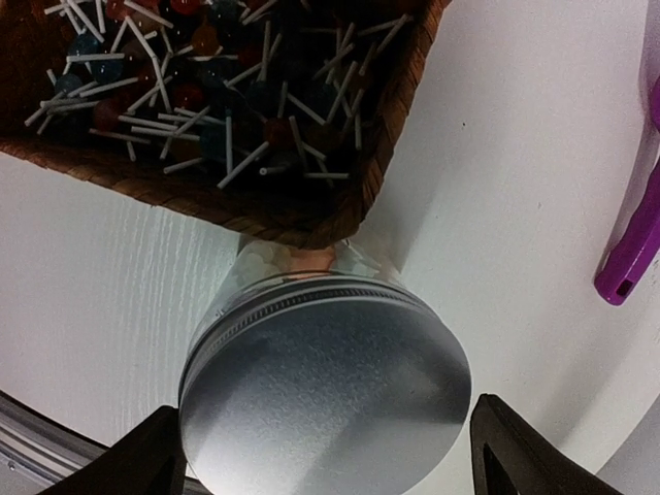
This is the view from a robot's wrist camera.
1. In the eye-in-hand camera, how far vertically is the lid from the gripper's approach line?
Up 2.1cm
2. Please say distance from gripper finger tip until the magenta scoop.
21.2cm
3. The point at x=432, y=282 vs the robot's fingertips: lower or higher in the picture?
Higher
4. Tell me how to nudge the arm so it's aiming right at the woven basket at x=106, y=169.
Left 6.9cm and up 6.7cm
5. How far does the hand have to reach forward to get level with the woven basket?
4.0cm
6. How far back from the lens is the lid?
8.3cm
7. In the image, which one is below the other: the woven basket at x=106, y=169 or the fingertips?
The fingertips
